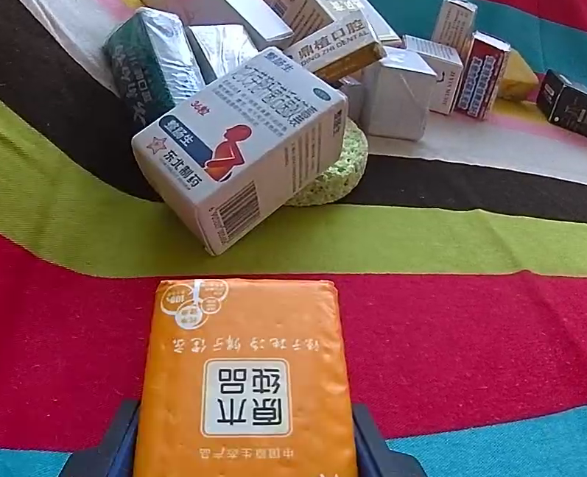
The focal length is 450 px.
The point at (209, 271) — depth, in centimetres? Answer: 16.2 centimetres.
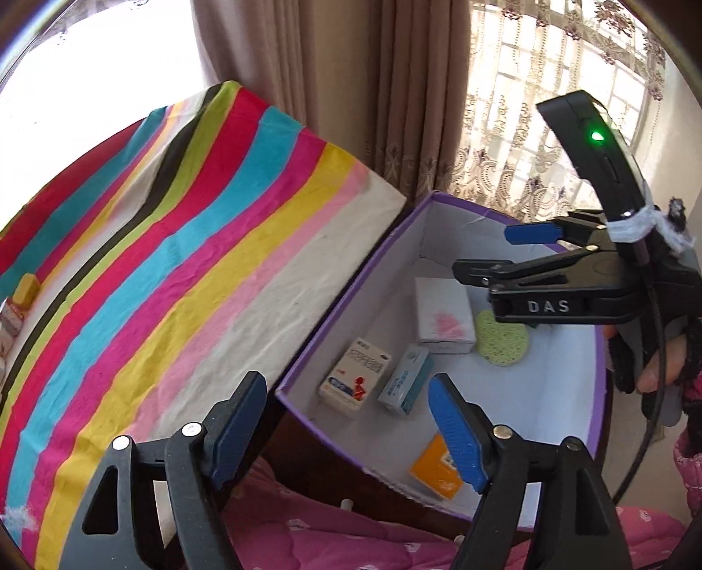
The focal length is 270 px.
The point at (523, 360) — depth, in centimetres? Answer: 27.6 centimetres.
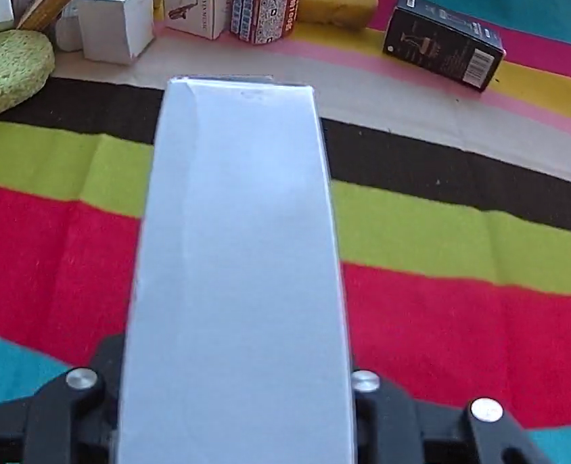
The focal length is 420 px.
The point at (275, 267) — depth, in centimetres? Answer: 8.1 centimetres.
